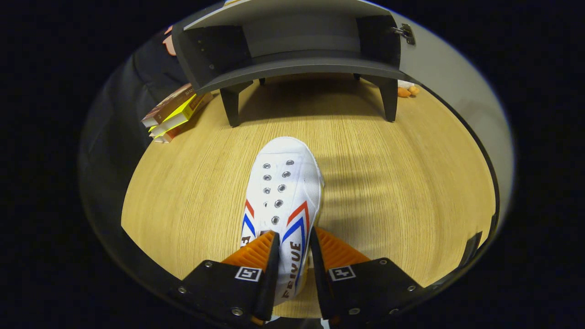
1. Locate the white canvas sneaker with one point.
(283, 191)
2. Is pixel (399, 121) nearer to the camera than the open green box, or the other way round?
not found
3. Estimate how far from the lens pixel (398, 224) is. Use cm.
15 cm
